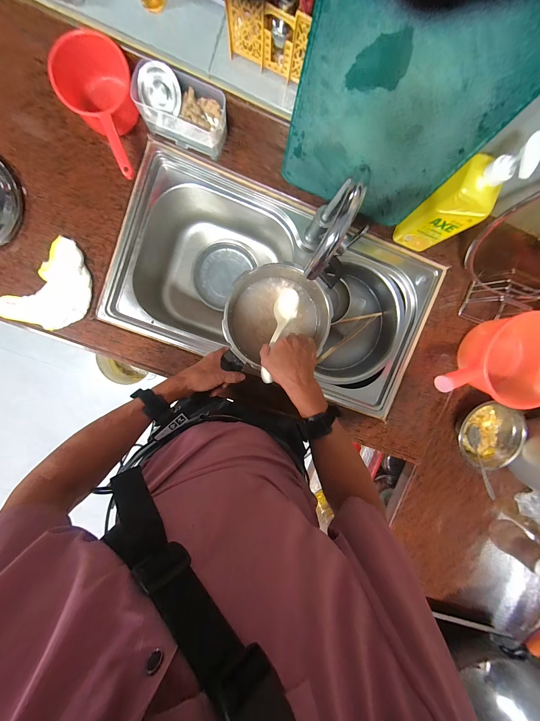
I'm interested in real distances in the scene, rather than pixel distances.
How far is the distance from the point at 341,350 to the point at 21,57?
947mm

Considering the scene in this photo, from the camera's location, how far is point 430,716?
0.546 ft

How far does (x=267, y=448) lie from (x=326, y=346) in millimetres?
389

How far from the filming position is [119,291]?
23.82 inches

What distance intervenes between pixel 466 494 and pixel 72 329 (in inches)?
43.48

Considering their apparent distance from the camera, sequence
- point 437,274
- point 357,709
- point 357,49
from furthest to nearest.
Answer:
point 437,274 > point 357,49 > point 357,709

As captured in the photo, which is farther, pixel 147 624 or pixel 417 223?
pixel 417 223

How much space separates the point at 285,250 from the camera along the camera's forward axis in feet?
2.434

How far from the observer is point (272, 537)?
0.801ft

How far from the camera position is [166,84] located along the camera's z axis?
0.476m

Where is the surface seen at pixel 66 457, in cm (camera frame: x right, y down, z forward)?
(-26.9, 12.8, 33.5)

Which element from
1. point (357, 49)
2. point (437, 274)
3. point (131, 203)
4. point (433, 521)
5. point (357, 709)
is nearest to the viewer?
point (357, 709)

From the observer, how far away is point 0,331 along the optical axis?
1417 mm

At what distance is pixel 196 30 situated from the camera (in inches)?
17.72

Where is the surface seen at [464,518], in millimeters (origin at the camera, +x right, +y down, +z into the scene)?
(547, 443, 713)

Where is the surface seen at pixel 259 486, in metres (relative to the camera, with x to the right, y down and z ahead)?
(-0.014, 0.158, 0.319)

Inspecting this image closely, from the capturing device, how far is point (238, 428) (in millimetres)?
443

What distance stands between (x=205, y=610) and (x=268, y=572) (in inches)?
2.16

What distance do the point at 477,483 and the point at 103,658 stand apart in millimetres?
871

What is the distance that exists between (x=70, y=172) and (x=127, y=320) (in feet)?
1.070

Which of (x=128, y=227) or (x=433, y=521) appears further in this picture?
(x=433, y=521)

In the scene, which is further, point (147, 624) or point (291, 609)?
point (291, 609)

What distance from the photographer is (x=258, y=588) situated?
19.9 cm
